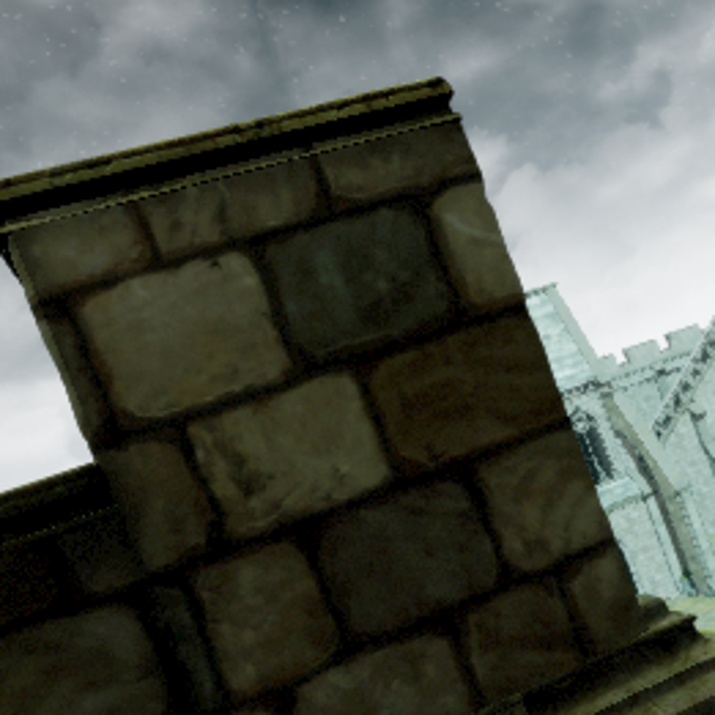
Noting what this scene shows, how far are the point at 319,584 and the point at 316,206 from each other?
44.2 inches

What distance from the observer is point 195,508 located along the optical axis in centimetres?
255

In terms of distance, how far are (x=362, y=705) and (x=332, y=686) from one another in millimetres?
106

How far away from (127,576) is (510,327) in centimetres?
134

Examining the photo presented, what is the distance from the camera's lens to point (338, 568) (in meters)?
2.55

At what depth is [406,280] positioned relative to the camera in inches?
109

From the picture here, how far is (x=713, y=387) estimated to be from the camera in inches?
1912

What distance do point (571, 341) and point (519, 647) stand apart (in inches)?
1864

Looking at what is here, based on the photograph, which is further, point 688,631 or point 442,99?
point 442,99

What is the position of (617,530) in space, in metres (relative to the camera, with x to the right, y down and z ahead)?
(13.93, 9.14, 44.68)

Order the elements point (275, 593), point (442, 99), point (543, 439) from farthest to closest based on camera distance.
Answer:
point (442, 99) > point (543, 439) > point (275, 593)

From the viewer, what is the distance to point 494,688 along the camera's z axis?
2506 millimetres

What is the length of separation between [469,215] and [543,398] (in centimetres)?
61

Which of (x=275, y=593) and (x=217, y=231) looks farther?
(x=217, y=231)

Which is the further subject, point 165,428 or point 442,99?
point 442,99

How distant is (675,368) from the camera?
5106 cm

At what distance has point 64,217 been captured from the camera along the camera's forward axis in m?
2.70

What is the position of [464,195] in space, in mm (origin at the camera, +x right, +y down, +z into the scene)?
(350, -487, 2847)

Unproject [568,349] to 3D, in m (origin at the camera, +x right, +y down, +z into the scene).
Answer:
(11.75, -0.43, 48.10)

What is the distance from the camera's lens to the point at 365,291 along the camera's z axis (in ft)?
9.00

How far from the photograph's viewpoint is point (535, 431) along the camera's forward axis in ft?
8.86

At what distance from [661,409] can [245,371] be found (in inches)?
1906

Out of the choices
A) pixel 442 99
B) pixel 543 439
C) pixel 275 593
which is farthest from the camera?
pixel 442 99
